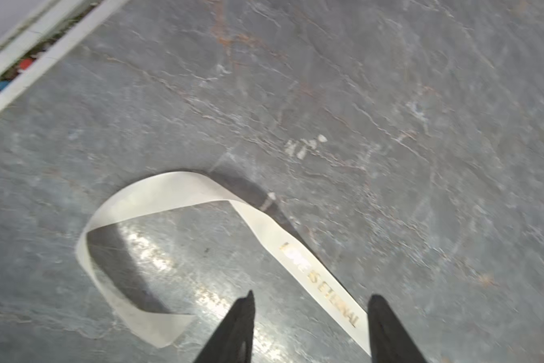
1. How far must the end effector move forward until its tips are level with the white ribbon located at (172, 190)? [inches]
4.6 inches
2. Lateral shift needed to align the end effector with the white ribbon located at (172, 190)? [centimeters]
left by 9.9 centimeters
